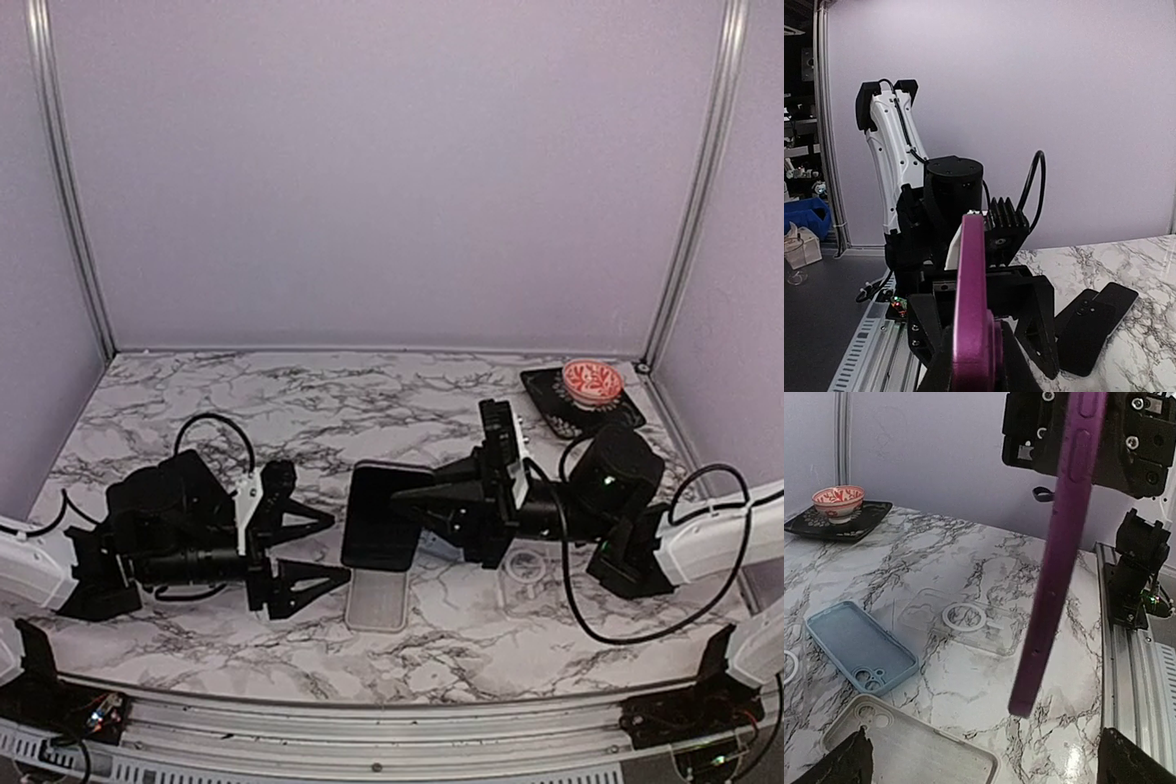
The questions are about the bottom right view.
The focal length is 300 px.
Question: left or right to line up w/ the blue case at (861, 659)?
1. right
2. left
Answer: 2. left

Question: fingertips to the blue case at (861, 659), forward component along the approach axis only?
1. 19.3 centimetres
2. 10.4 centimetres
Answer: 1. 19.3 centimetres

